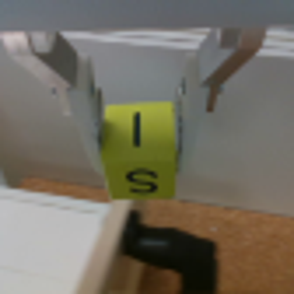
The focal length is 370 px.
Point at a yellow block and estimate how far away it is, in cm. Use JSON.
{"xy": [138, 152], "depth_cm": 19.9}
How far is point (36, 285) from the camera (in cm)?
31.6
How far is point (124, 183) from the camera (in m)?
0.221
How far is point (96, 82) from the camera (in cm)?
43.3
